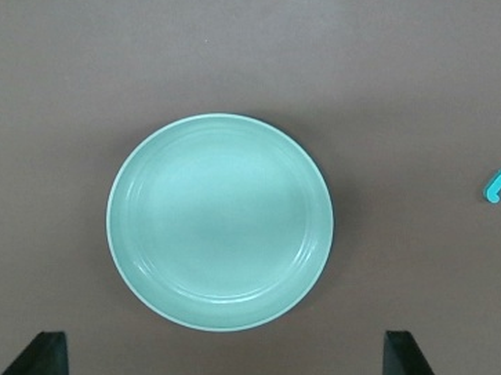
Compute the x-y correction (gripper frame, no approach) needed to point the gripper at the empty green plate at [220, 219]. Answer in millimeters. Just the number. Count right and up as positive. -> -27, -38
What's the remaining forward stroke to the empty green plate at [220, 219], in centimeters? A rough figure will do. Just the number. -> 32
